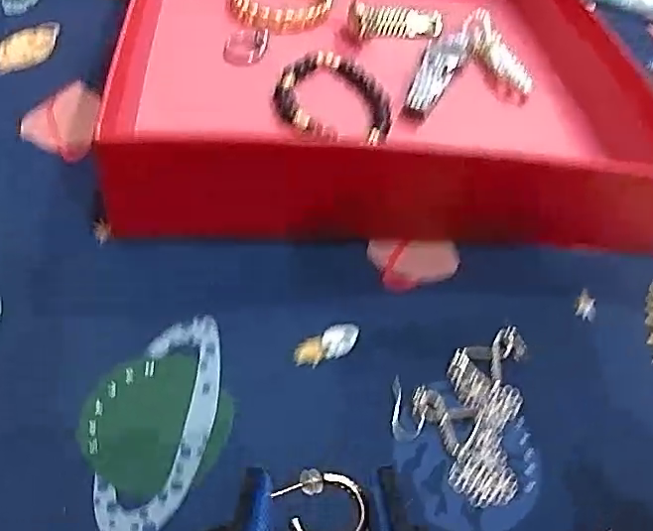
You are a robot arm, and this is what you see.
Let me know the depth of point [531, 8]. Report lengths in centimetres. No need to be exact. 37cm
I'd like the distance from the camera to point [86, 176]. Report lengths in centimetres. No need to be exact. 23cm
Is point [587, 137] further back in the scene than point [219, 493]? Yes
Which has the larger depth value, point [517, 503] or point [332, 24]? Point [332, 24]
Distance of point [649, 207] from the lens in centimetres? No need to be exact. 23cm
